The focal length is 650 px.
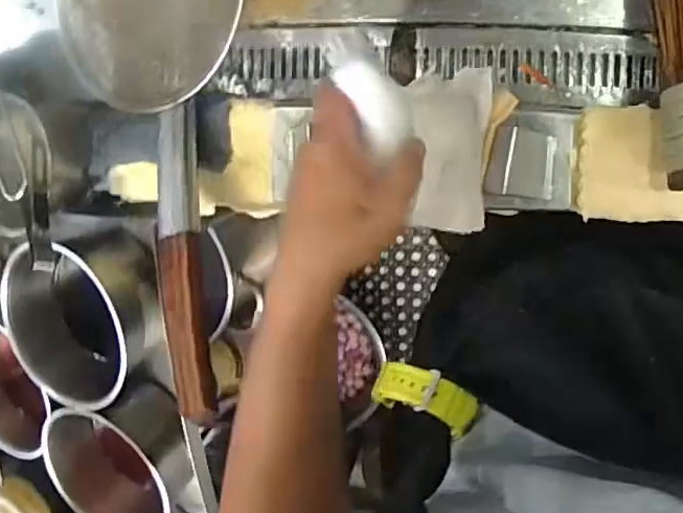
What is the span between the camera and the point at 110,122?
59.4 centimetres

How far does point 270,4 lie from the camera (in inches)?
22.96

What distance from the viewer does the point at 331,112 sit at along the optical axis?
1.316 ft

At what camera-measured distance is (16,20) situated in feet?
2.01

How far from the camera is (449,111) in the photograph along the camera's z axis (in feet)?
1.62

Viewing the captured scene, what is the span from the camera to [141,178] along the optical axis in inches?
23.27
